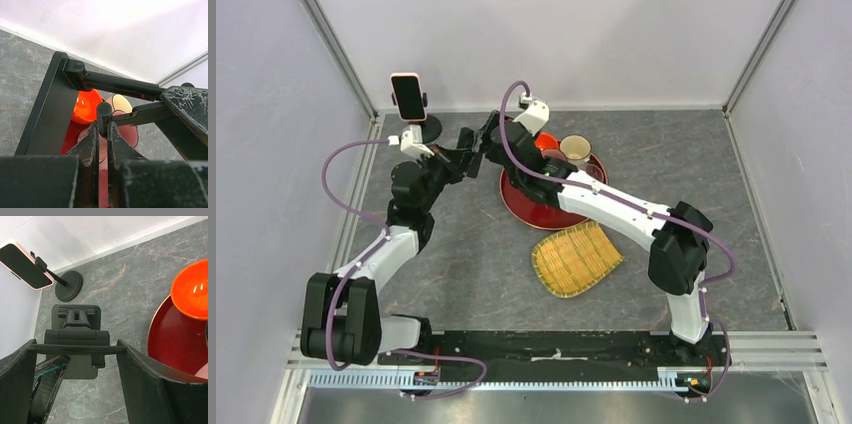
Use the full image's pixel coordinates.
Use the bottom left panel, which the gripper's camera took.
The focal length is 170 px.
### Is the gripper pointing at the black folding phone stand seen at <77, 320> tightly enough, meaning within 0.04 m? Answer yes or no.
Yes.

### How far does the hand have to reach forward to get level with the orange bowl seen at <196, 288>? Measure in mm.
166 mm along the approach axis.

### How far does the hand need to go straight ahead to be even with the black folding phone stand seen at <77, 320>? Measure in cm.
About 4.4 cm, forward only.

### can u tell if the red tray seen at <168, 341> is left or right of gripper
The red tray seen at <168, 341>? right.

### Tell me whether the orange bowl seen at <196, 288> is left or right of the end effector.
right

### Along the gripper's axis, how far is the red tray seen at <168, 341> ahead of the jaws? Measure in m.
The red tray seen at <168, 341> is 0.107 m ahead.

